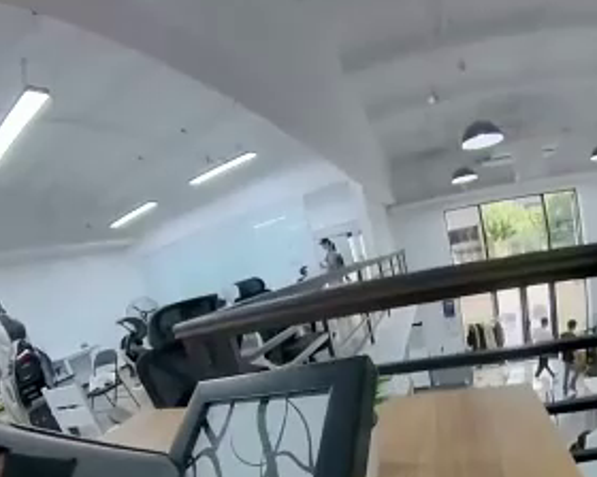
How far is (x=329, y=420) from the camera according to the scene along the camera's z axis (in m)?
0.109

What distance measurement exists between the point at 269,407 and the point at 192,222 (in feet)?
22.726

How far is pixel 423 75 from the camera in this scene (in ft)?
14.826

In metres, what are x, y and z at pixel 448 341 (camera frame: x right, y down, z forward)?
(3.820, 2.467, 7.321)

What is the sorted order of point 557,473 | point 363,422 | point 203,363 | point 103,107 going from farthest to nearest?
point 103,107, point 203,363, point 557,473, point 363,422

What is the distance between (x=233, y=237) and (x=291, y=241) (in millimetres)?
1191

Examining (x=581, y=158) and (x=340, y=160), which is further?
(x=581, y=158)

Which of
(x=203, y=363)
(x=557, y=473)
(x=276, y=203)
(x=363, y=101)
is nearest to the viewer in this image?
(x=557, y=473)

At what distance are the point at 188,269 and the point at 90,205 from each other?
2375mm

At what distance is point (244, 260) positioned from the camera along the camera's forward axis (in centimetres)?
626.7

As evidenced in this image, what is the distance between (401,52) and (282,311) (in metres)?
4.292

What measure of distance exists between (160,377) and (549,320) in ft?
28.089

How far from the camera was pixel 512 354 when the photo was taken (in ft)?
2.165

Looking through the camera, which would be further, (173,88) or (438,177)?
(438,177)

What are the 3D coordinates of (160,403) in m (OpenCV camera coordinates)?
(-0.570, 0.623, 1.130)

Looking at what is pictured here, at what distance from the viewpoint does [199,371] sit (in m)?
1.064

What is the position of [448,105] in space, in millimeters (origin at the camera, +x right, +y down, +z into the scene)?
(2471, -2400, 5331)

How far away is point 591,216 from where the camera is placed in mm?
5608

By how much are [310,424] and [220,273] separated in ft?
21.370

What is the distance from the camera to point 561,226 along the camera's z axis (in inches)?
236.63

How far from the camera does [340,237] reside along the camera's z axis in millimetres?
5714

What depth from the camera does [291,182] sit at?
6021 mm

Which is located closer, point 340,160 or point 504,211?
point 340,160
